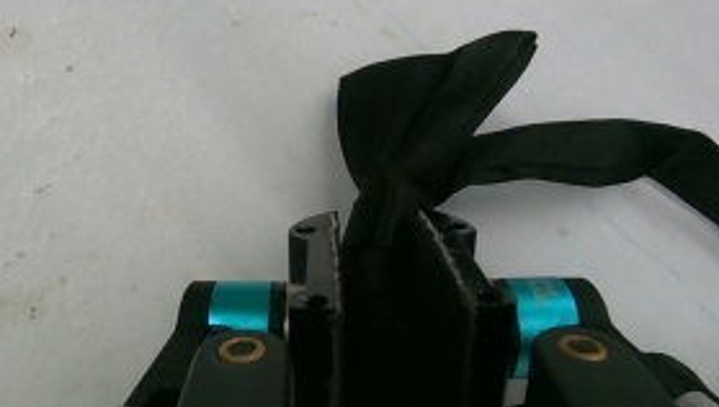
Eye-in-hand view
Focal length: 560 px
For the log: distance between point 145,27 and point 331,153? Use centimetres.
Roughly 6.4 centimetres

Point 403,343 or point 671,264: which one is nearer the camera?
Point 403,343

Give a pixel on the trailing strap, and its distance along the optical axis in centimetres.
676,168, 12.8 centimetres

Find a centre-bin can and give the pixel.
Centre-bin can not found

